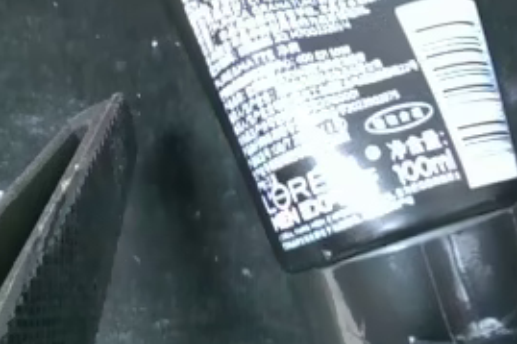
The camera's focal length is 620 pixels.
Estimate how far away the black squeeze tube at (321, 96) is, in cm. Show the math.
Physical size ~ 5.4 cm
Opposite edges: (219, 122), (489, 54)
Size in pixels = sqrt((489 - 219)**2 + (122 - 54)**2) = 278 px
Depth = focal length * physical size / size in pixels = 620 * 5.4 / 278 = 12.0 cm
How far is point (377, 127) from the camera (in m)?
0.107
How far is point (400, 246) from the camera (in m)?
0.103
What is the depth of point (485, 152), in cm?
10.9
